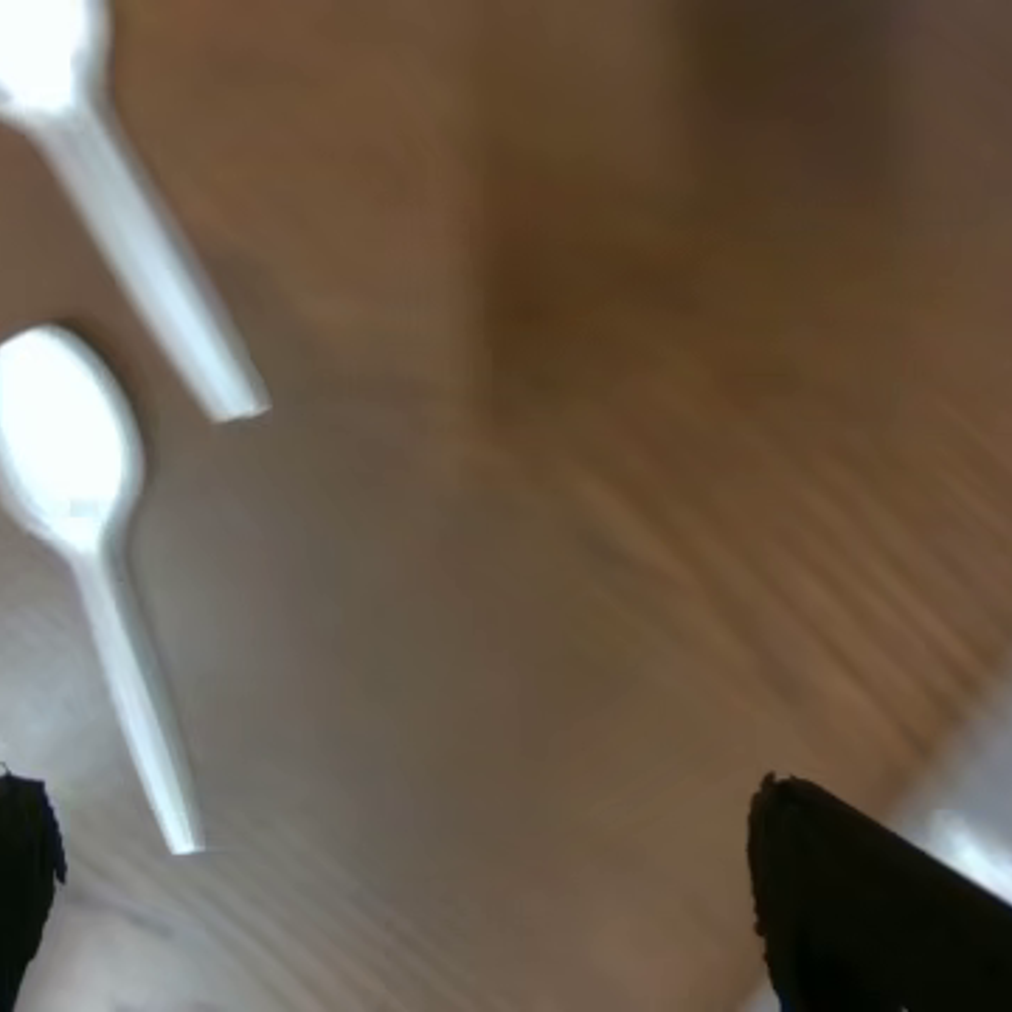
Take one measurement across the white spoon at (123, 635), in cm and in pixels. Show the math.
Real size ≈ 17.2 cm
Edge pixels: (22, 331), (194, 849)
Apparent size = √((194 − 22)² + (849 − 331)²) = 546 px
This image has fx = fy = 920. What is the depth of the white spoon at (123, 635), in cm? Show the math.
Depth = focal length × real size / apparent size = 920 × 17.2 / 546 = 29.0 cm
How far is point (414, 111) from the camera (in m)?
0.284
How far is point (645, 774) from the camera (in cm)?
30.3
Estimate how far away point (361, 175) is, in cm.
28.4
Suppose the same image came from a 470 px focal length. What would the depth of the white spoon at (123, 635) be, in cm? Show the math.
Depth = focal length × real size / apparent size = 470 × 17.2 / 546 = 14.8 cm
